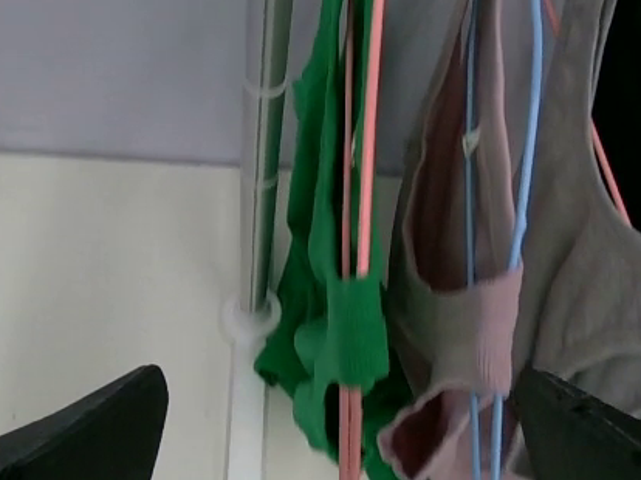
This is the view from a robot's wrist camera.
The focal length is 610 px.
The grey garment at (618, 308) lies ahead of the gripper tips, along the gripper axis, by 13.8 centimetres.
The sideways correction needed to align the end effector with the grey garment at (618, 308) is 15.1 centimetres right.
